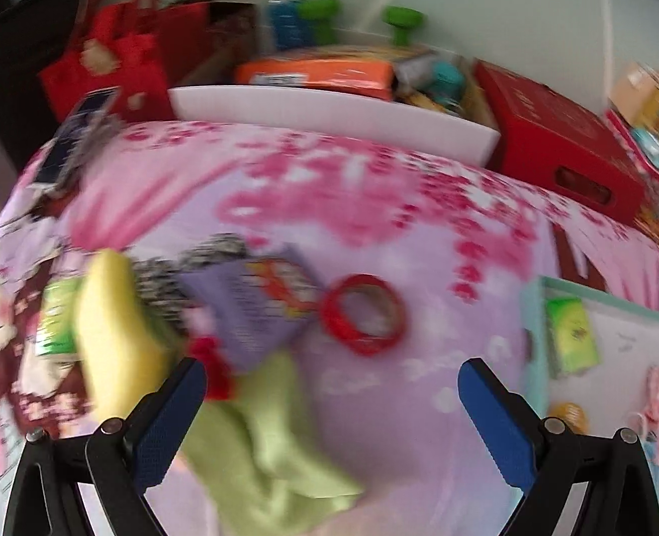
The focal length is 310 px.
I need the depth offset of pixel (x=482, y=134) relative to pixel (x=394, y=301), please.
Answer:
9.6 cm
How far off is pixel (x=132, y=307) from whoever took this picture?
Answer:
15.0 cm
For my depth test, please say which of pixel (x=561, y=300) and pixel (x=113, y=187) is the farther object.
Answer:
pixel (x=113, y=187)
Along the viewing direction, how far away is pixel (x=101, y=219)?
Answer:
24.4 cm
